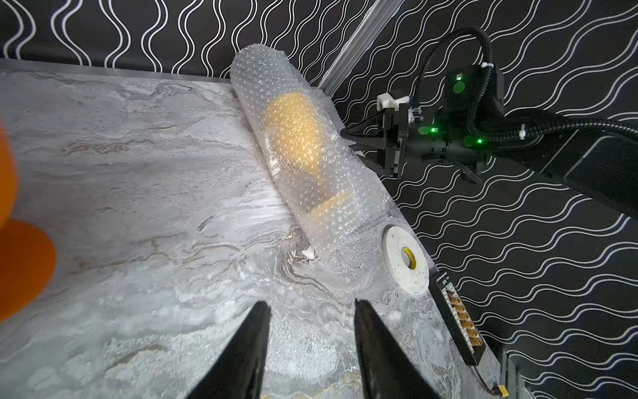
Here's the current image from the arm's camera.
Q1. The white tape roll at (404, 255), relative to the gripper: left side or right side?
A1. right

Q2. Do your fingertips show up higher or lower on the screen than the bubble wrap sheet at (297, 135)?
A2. lower

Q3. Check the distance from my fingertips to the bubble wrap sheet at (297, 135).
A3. 0.282 m

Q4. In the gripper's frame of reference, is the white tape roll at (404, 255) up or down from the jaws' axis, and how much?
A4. 0.230 m down

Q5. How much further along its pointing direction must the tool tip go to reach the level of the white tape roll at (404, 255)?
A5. 0.291 m

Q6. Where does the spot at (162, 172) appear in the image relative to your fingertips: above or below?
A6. above

